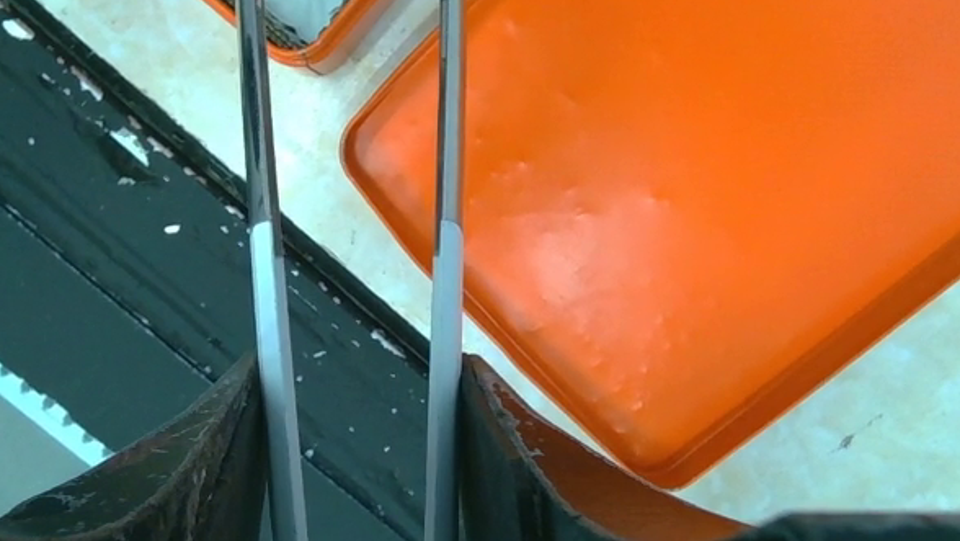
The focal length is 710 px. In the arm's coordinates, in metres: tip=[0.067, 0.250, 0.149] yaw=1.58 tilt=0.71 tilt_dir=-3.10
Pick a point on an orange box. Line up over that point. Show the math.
Orange box: pixel (773, 46)
Where the gripper would land: (382, 267)
Gap right in the image ≈ 0.148 m
Gap up in the image ≈ 0.088 m
Image right, in the arm's axes = (cos(yaw), sin(yaw)) = (cos(1.58), sin(1.58)) = (-0.009, 1.000)
Image up, in the arm's axes = (-sin(yaw), cos(yaw)) = (-1.000, -0.009)
Move = gap right × image right + gap up × image up = 0.148 × (-0.009, 1.000) + 0.088 × (-1.000, -0.009) = (-0.089, 0.147) m
Target = tip + move = (0.067, 0.250) + (-0.089, 0.147) = (-0.022, 0.397) m
Length of the move = √((-0.089)² + 0.147²) = 0.172 m
Already lined up (within 0.02 m)? 0.172 ≥ 0.02, so no
